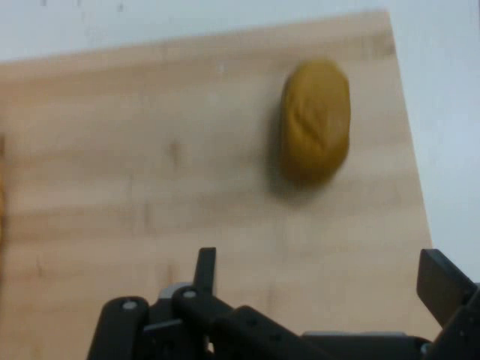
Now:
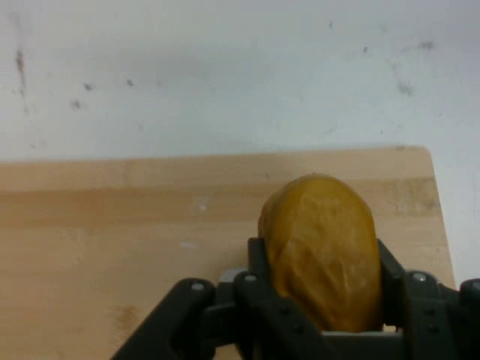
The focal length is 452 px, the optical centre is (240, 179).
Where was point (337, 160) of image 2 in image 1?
[318, 26]
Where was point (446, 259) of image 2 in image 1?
[400, 87]
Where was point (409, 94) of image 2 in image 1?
out of view
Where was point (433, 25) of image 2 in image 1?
out of view
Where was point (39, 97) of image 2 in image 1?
[91, 4]
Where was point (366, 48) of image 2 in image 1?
out of view
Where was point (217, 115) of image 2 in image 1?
[226, 3]
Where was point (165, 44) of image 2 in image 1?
out of view
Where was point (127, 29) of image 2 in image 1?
out of view
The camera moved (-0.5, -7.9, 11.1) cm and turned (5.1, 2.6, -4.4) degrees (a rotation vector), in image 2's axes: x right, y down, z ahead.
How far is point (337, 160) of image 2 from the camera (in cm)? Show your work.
Match in image 1: (318, 26)
Lens distortion: small
With the camera's turn undone = (318, 26) rotated by (-5.1, -2.6, 4.4) degrees = (305, 76)
Shift in y = 76 - 160 = -84 px
Pixels from centre = 76 - 179 = -103 px
Depth = (focal length · move down - pixels from centre · move ahead) / shift = (452 · (-7.9) - (-103) · 11.1) / (-84) = (-3570.8 - (-1143.3)) / (-84) = -2427.5 / (-84) = 28.9 cm
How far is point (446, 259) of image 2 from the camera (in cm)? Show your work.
Match in image 1: (400, 87)
Lens distortion: small
With the camera's turn undone = (400, 87) rotated by (-5.1, -2.6, 4.4) degrees = (380, 141)
Shift in y = 141 - 259 = -118 px
Pixels from centre = 141 - 179 = -38 px
Depth = (focal length · move down - pixels from centre · move ahead) / shift = (452 · (-7.9) - (-38) · 11.1) / (-118) = (-3570.8 - (-421.8)) / (-118) = -3149 / (-118) = 26.7 cm
